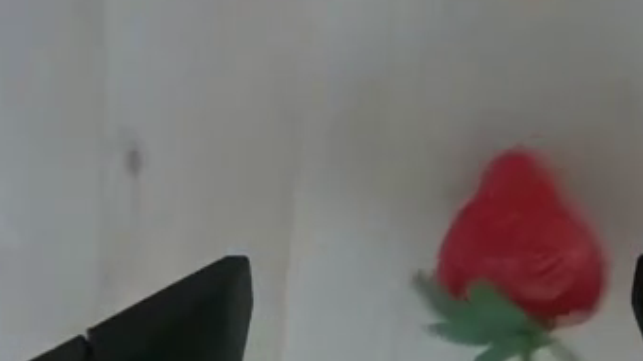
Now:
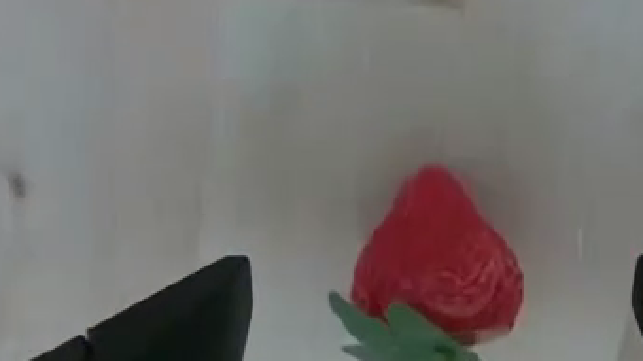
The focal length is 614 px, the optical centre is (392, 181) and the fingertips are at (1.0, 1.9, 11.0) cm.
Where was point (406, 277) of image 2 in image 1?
[487, 260]
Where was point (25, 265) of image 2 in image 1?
[139, 233]
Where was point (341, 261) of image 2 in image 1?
[428, 241]
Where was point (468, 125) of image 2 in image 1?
[554, 110]
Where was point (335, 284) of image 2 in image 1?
[422, 263]
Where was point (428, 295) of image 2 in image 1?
[508, 278]
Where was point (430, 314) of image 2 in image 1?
[510, 297]
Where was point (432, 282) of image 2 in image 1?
[512, 266]
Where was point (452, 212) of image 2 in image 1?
[533, 197]
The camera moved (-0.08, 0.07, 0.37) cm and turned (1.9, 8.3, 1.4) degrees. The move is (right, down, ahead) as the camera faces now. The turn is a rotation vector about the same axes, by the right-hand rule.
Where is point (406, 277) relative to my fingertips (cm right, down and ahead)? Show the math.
In image 1: (487, 260)
Lens distortion: small
Without the rotation = (487, 260) rotated by (-1.9, -8.3, -1.4) degrees = (400, 279)
Parallax in x = 400 - 406 = -6 px, too small to triangulate
Depth by eye ≈ 10.2 cm
Right of the camera = (x - centre x) × depth / focal length = (406 - 392) × 10.2 / 614 = 0.2 cm
Down from the camera = (y - centre y) × depth / focal length = (277 - 181) × 10.2 / 614 = 1.6 cm
From the fingertips = (right, down, depth) - fingertips = (0.2, 1.6, 10.2) - (1.0, 1.9, 11.0) = (-0.8, -0.3, -0.8) cm
Between the fingers? yes
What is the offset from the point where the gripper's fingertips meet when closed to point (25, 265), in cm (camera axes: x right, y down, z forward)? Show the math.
In image 1: (139, 233)
Lens distortion: small
Without the rotation = (139, 233) rotated by (-1.9, -8.3, -1.4) degrees = (28, 266)
Parallax in x = 28 - 25 = 3 px, too small to triangulate
Depth by eye ≈ 13.2 cm
Right of the camera = (x - centre x) × depth / focal length = (25 - 392) × 13.2 / 614 = -7.9 cm
Down from the camera = (y - centre y) × depth / focal length = (265 - 181) × 13.2 / 614 = 1.8 cm
From the fingertips = (right, down, depth) - fingertips = (-7.9, 1.8, 13.2) - (1.0, 1.9, 11.0) = (-8.9, -0.1, 2.2) cm
Between the fingers? no
